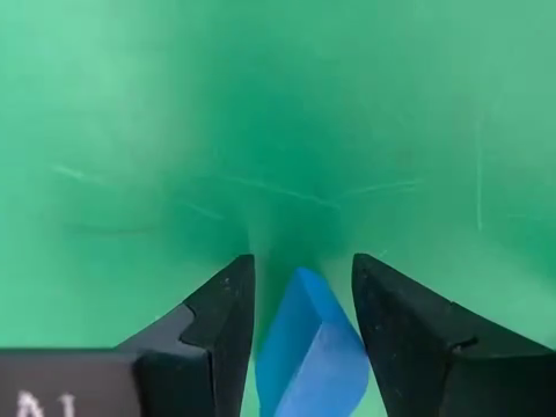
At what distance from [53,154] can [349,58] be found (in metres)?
0.082

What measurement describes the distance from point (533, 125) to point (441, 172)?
32mm

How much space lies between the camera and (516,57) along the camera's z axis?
4.28 inches

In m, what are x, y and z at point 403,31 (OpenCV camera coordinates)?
(0.034, -0.048, 0.102)

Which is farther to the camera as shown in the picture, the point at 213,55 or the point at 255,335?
the point at 255,335

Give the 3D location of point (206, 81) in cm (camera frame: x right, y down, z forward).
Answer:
(-1.9, -3.3, 9.7)

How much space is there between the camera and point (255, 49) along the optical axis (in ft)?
0.318

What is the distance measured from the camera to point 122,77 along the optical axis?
0.308ft

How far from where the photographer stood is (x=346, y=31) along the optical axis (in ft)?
0.328

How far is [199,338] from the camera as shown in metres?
0.060

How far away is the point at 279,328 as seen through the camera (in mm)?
108

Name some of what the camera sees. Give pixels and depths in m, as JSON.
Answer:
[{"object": "small blue block", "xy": [308, 346], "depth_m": 0.089}]

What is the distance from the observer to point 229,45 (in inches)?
3.77

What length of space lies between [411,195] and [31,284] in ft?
0.371

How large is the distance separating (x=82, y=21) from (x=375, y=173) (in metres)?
0.086

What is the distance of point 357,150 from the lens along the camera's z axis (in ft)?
0.353
